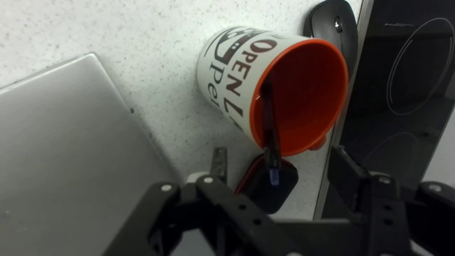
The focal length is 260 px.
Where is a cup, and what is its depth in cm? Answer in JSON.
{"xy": [249, 54], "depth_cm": 17.2}
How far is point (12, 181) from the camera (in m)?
0.186
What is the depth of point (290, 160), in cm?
34.3
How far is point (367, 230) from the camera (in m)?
0.085
